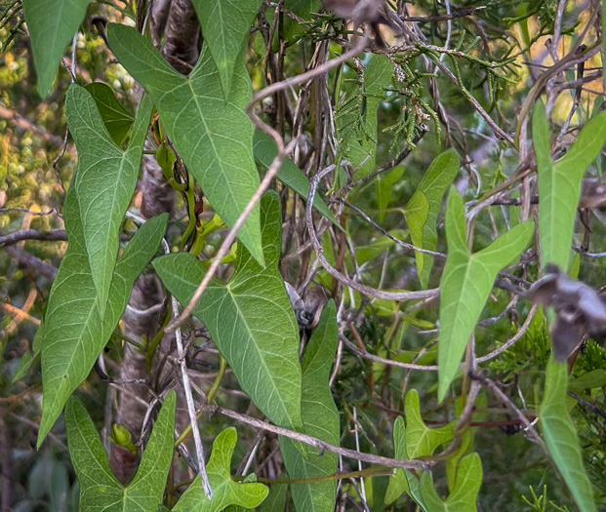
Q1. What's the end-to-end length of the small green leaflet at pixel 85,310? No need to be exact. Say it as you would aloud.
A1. Eighty-two millimetres.

